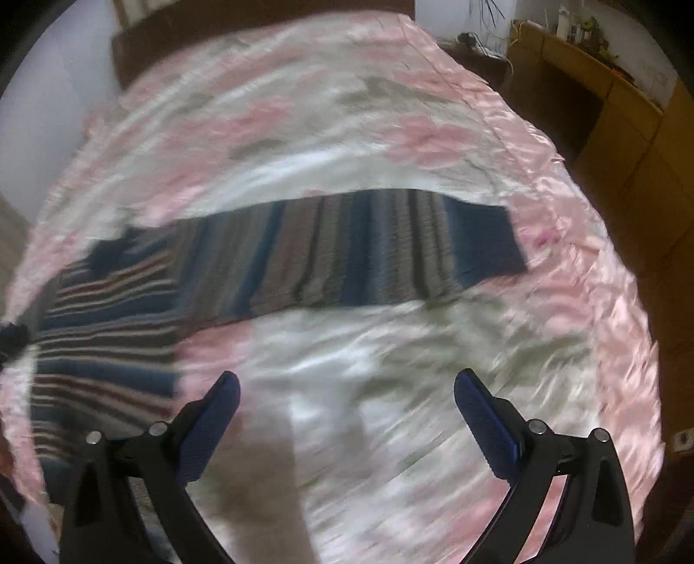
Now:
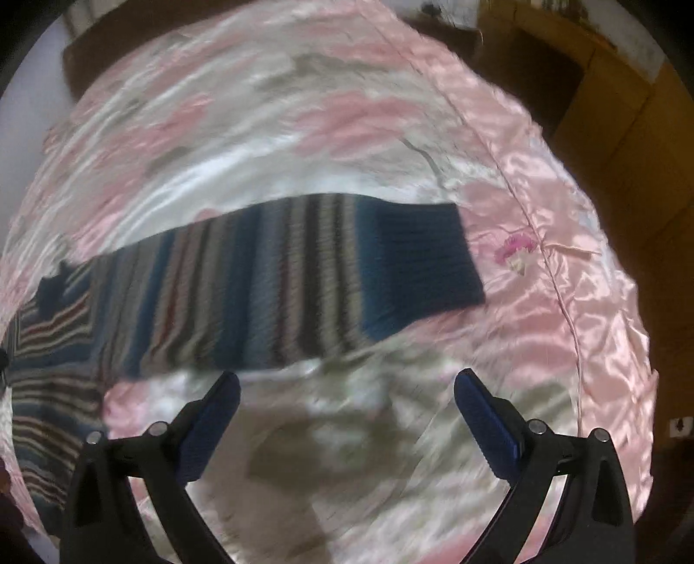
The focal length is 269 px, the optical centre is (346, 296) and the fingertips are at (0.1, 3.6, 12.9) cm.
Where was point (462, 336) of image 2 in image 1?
[516, 290]
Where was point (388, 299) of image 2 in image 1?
[469, 261]
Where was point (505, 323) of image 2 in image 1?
[543, 286]
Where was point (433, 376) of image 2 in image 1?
[500, 316]
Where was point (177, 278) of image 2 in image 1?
[293, 237]
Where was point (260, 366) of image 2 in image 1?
[379, 302]
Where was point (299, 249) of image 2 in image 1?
[406, 224]
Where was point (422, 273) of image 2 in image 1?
[489, 248]
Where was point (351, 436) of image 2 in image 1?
[450, 354]
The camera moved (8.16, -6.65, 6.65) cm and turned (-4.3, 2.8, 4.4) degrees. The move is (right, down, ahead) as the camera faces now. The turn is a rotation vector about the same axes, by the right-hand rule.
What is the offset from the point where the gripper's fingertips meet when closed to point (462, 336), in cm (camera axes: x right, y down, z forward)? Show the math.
Same point in image 1: (516, 290)
Lens distortion: too large to triangulate
Depth ≈ 18.2 cm
Right of the camera ≈ 8.5 cm
Down from the camera ≈ 2.9 cm
From the fingertips = (right, down, depth) − fingertips = (8.5, 2.9, 18.2) − (0.1, 3.6, 12.9) = (8.4, -0.7, 5.3) cm
If I closed now, would that point be between the fingertips? no
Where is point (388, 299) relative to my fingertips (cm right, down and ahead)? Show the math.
Same point in image 1: (469, 261)
Lens distortion: too large to triangulate
Depth ≈ 19.2 cm
Right of the camera = (x − centre x) × depth ÷ focal length = (388 − 346) × 19.2 ÷ 269 = 3.0 cm
Down from the camera = (y − centre y) × depth ÷ focal length = (299 − 296) × 19.2 ÷ 269 = 0.2 cm
From the fingertips = (right, down, depth) − fingertips = (3.0, 0.2, 19.2) − (0.1, 3.6, 12.9) = (2.9, -3.4, 6.3) cm
If I closed now, would that point be between the fingertips? no
